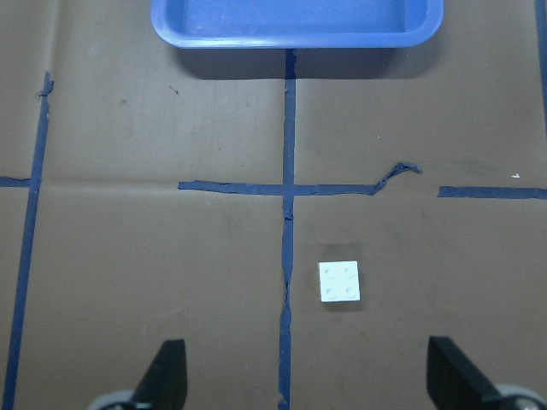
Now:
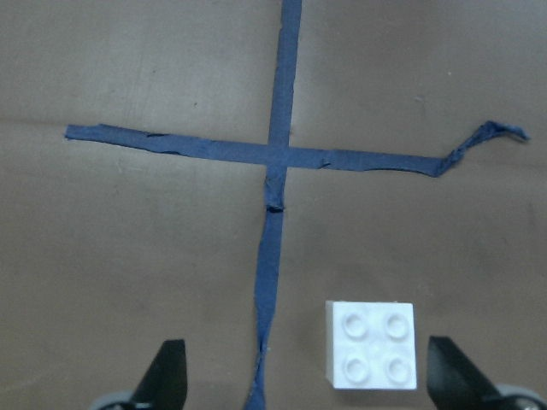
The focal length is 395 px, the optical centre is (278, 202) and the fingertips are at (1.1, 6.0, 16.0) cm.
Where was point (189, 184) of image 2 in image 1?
[244, 208]
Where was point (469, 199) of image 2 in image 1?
[389, 206]
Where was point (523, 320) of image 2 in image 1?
[418, 267]
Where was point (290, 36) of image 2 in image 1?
[290, 122]
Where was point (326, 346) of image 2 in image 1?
[318, 283]
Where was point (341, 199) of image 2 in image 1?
[322, 210]
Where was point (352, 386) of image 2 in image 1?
[329, 300]
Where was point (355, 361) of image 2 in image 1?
[330, 289]
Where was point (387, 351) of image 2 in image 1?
[345, 283]
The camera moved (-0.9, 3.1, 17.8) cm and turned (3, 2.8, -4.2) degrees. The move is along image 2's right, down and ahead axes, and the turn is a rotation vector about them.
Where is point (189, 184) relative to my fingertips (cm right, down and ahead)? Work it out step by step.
Same point in image 1: (244, 208)
Lens distortion: small
Corrected for the turn = (244, 208) rotated by (-3, -2.8, 4.2) degrees = (223, 226)
Shift in y = 226 - 184 = 42 px
Pixels from centre = 226 - 202 = 24 px
Depth = (focal length * move down - pixels from centre * move ahead) / shift = (395 * 3.1 - 24 * 17.8) / 42 = (1224.5 - 427.2) / 42 = 797.3 / 42 = 19.0 cm
Right of the camera = (x - centre x) * depth / focal length = (189 - 278) * 19.0 / 395 = -4.3 cm
Down from the camera = (y - centre y) * depth / focal length = (184 - 202) * 19.0 / 395 = -0.9 cm
Offset = (right, down, depth) - fingertips = (-4.3, -0.9, 19.0) - (1.1, 6.0, 16.0) = (-5.4, -6.9, 3.0) cm
Would the fingertips close on that exact spot? no
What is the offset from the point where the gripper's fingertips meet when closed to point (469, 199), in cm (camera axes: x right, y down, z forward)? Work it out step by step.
Same point in image 1: (389, 206)
Lens distortion: small
Corrected for the turn = (389, 206) rotated by (-3, -2.8, 4.2) degrees = (367, 234)
Shift in x = 367 - 469 = -102 px
Pixels from centre = 367 - 278 = 89 px
Depth = (focal length * move right - pixels from centre * move ahead) / shift = (395 * (-0.9) - 89 * 17.8) / (-102) = (-355.5 - 1584.2) / (-102) = -1939.7 / (-102) = 19.0 cm
Right of the camera = (x - centre x) * depth / focal length = (469 - 278) * 19.0 / 395 = 9.2 cm
Down from the camera = (y - centre y) * depth / focal length = (199 - 202) * 19.0 / 395 = -0.1 cm
Offset = (right, down, depth) - fingertips = (9.2, -0.1, 19.0) - (1.1, 6.0, 16.0) = (8.1, -6.1, 3.0) cm
Would the fingertips close on that exact spot? no
